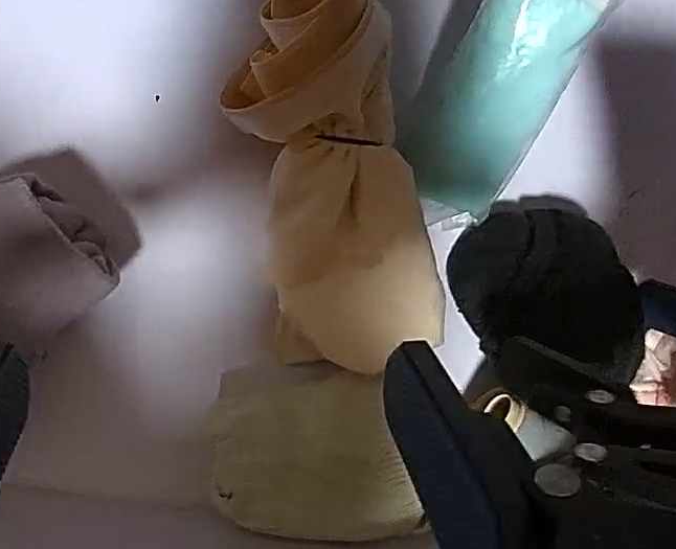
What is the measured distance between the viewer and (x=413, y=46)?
0.27m

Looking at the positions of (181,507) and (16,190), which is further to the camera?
(181,507)

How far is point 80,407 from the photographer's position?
0.23m

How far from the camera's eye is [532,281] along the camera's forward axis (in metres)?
0.25

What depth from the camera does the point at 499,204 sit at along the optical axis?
0.941 ft

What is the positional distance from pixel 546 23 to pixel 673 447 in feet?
0.48

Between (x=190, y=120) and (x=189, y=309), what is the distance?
2.88 inches

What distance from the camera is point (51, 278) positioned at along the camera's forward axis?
7.69 inches

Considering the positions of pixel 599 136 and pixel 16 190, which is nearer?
pixel 16 190

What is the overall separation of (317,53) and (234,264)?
9.0cm

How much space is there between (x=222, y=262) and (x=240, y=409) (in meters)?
0.06

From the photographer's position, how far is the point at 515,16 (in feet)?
0.69

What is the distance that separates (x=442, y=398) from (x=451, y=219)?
0.17 metres

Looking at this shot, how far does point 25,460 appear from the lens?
230 mm

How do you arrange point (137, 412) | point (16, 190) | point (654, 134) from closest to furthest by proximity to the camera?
point (16, 190), point (137, 412), point (654, 134)

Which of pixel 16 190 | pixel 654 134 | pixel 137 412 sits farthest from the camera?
pixel 654 134

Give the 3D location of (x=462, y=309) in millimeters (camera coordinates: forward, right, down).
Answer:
(268, 52, 15)

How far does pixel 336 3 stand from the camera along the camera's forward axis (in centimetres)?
20.0

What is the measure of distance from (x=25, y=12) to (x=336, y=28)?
4.69 inches

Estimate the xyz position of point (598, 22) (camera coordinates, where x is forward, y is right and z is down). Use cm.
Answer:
(21.5, 10.2, -8.8)

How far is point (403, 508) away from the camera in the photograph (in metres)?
0.24

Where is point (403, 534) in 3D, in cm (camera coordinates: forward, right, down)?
(24.6, 3.0, 10.5)
